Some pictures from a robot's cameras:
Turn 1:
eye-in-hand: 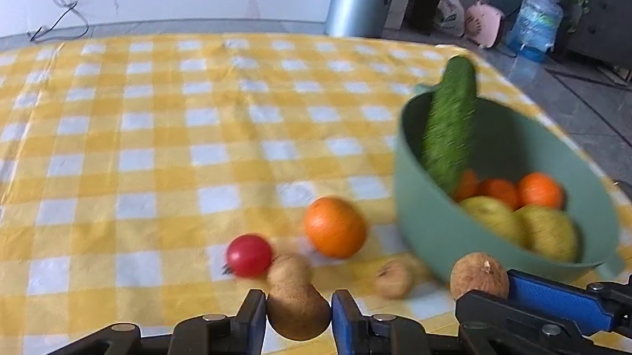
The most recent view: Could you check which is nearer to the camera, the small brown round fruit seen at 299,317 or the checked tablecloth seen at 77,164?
small brown round fruit
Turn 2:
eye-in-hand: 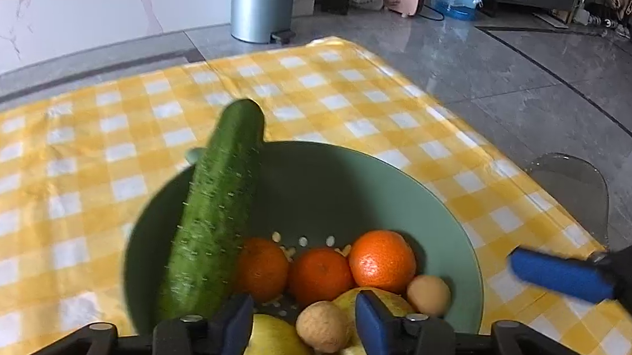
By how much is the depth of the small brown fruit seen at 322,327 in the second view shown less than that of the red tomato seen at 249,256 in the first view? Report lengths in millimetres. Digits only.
55
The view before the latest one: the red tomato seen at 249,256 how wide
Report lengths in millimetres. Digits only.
31
